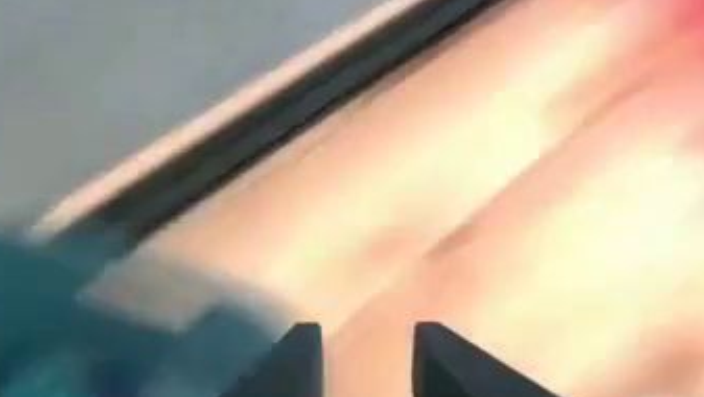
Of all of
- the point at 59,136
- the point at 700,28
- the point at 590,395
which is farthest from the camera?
the point at 59,136

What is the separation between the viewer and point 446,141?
0.374 m

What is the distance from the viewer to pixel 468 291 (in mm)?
322

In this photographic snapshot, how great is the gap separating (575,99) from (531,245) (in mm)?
107

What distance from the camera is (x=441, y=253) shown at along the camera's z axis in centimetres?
33.2

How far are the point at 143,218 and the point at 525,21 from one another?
26.5 centimetres

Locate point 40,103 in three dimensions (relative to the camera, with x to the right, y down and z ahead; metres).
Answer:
(-0.706, -0.215, 1.503)

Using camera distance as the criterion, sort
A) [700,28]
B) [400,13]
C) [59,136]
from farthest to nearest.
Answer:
[59,136]
[700,28]
[400,13]

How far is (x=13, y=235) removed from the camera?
23.0 centimetres

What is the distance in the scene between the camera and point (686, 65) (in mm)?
423

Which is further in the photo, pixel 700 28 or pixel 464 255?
pixel 700 28

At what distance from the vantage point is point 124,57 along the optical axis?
5.261 ft

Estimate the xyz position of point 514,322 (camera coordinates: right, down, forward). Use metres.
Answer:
(0.075, 0.058, 0.314)

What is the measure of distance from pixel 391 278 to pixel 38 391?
16.2 centimetres

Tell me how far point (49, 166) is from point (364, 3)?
88.0 cm

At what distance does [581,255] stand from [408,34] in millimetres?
159

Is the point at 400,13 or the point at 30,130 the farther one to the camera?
the point at 30,130

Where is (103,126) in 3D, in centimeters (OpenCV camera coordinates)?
(-55.2, -15.9, 147.9)

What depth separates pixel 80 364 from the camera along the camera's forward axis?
26.6 centimetres

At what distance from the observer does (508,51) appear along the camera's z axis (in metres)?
0.419

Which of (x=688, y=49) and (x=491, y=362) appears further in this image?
(x=688, y=49)

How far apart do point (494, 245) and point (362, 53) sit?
13.3 centimetres

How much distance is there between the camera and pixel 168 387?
10.82 inches
